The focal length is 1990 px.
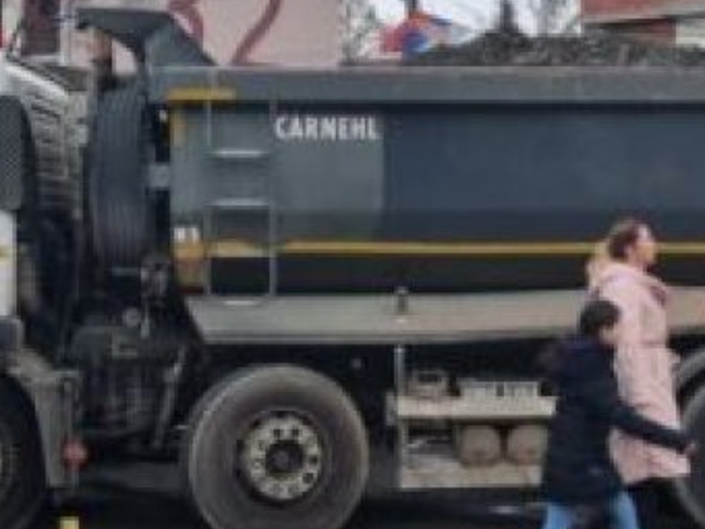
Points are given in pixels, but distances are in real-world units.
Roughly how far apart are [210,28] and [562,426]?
5619 cm

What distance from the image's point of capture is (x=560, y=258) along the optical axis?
10.9 meters

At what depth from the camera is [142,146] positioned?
36.4 feet

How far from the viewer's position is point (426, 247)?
35.8ft

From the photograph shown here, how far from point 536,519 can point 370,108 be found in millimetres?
2936

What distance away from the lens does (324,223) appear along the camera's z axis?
1085cm

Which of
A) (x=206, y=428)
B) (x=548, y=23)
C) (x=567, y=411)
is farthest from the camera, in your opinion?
(x=548, y=23)

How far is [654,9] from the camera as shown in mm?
26903

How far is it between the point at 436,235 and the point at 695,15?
52.6 feet

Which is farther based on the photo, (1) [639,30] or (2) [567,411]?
(1) [639,30]

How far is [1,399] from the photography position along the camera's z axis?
1094 cm

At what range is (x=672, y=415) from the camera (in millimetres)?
9483

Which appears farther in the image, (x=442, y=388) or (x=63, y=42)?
(x=63, y=42)

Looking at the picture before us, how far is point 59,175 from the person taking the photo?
11.5 m

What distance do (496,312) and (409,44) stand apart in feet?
24.0

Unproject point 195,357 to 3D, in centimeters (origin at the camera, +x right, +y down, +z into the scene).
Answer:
(-87, 52, 1120)

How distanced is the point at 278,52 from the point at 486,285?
55.2 meters

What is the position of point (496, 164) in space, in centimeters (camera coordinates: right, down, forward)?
(79, -55, 1092)

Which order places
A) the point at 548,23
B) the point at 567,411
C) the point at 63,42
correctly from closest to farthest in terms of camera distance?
the point at 567,411 → the point at 548,23 → the point at 63,42

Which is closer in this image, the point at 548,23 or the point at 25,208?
the point at 25,208

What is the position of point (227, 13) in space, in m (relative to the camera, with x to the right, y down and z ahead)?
(-4.02, -8.06, 64.02)

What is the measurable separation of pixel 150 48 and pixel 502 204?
215cm

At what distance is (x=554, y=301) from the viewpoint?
10970 mm
